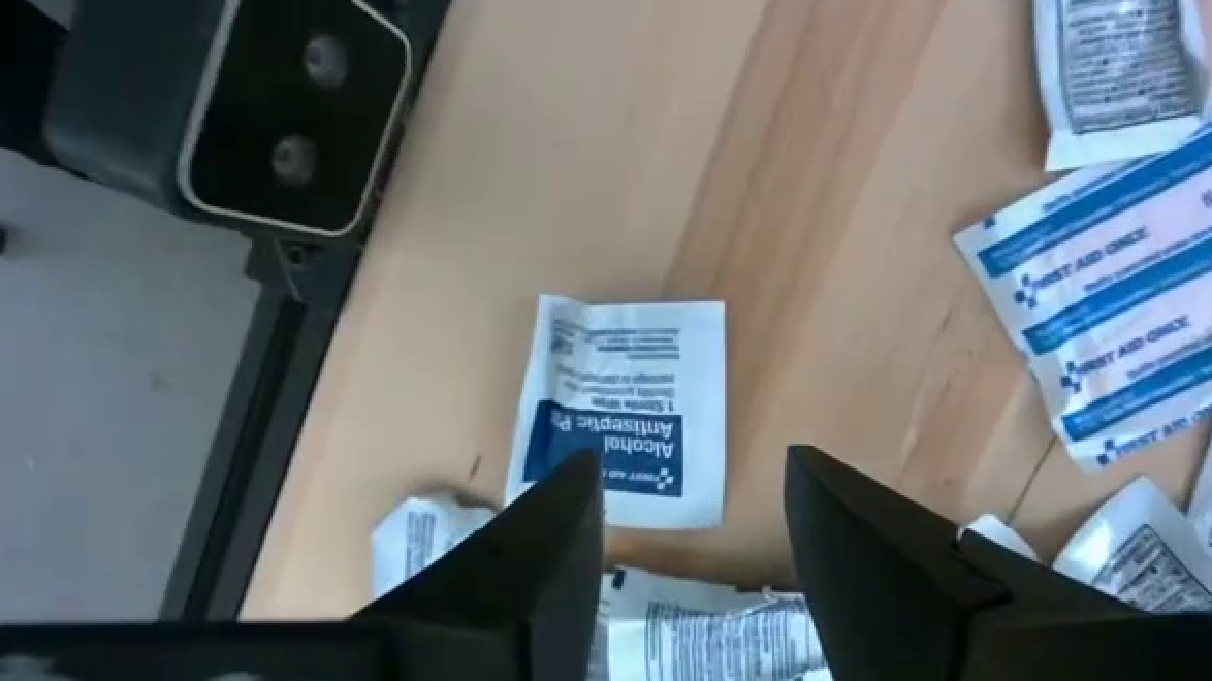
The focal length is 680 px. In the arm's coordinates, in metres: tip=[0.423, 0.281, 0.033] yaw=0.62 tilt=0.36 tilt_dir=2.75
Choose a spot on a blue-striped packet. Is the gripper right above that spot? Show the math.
Blue-striped packet: pixel (1136, 265)
Going straight down, the gripper lands at: (726, 452)
Error right in the image ≈ 0.079 m
Error up in the image ≈ 0.038 m
Image right, in the arm's axes = (cos(yaw), sin(yaw)) = (cos(0.62), sin(0.62)) = (0.814, 0.581)
Image up, in the arm's axes = (-sin(yaw), cos(yaw)) = (-0.581, 0.814)
Move = error right × image right + error up × image up = 0.079 × (0.814, 0.581) + 0.038 × (-0.581, 0.814) = (0.042, 0.077) m
New position = tip + move = (0.423, 0.281) + (0.042, 0.077) = (0.465, 0.358) m
Distance to move = √(0.042² + 0.077²) = 0.088 m
Lined up (within 0.02 m)? 0.088 ≥ 0.02, so no
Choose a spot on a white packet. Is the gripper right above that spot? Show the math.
White packet: pixel (622, 399)
Going straight down, the gripper lands at: (726, 452)
Error right in the image ≈ -0.021 m
Error up in the image ≈ 0.010 m
Image right, in the arm's axes = (cos(yaw), sin(yaw)) = (cos(0.62), sin(0.62)) = (0.814, 0.581)
Image up, in the arm's axes = (-sin(yaw), cos(yaw)) = (-0.581, 0.814)
Move = error right × image right + error up × image up = -0.021 × (0.814, 0.581) + 0.010 × (-0.581, 0.814) = (-0.023, -0.004) m
New position = tip + move = (0.423, 0.281) + (-0.023, -0.004) = (0.400, 0.277) m
Distance to move = √((-0.023)² + (-0.004)²) = 0.023 m
Lined up (within 0.02 m)? 0.023 ≥ 0.02, so no
